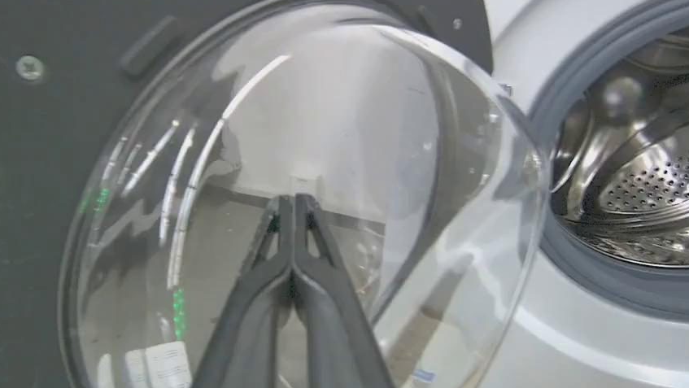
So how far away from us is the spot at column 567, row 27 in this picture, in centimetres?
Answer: Approximately 37.8 centimetres
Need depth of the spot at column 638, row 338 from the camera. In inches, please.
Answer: Approximately 18.9 inches
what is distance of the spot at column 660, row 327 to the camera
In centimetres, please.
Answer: Approximately 46.6 centimetres
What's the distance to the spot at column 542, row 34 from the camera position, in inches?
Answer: Approximately 15.2 inches
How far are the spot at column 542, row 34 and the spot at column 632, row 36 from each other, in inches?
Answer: Approximately 2.9 inches
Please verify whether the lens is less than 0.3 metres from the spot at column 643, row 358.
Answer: No
